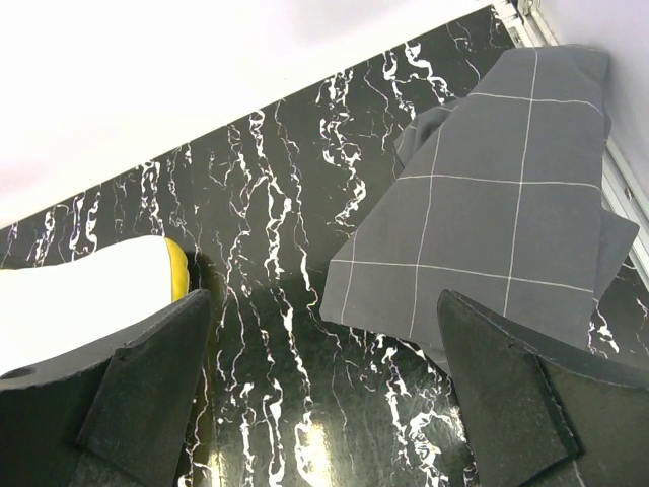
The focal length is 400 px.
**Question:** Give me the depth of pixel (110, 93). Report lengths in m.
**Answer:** Pixel (110, 93) sits about 0.582 meters away.

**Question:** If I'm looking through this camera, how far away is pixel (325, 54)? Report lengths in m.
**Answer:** 0.597 meters from the camera.

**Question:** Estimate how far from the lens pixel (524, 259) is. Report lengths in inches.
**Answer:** About 14.0 inches.

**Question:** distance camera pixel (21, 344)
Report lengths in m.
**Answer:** It's 0.576 meters away.

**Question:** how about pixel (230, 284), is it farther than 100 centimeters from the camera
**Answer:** no

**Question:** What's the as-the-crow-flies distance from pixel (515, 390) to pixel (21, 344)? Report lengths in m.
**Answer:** Somewhere around 0.699 meters.

